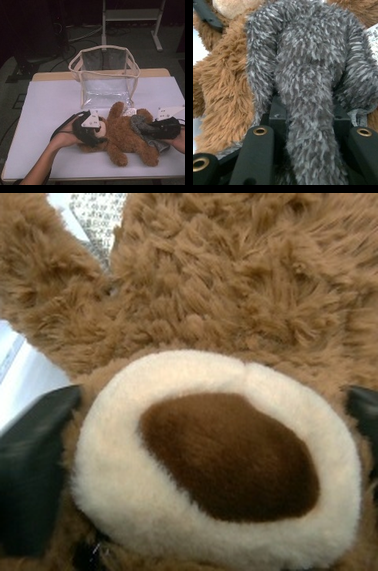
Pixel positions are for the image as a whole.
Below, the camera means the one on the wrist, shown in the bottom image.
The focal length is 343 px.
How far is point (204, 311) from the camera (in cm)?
11.7
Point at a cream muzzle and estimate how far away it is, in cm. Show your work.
Pixel: (112, 466)
Endpoints: (79, 438), (359, 482)
Apparent span = √((359 - 79)² + (482 - 438)²) = 283 px
Real span ≈ 5.9 cm
Distance = focal length · real span / apparent span = 343 · 5.9 / 283 = 7.2 cm
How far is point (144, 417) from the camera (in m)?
0.07
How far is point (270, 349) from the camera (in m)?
0.10
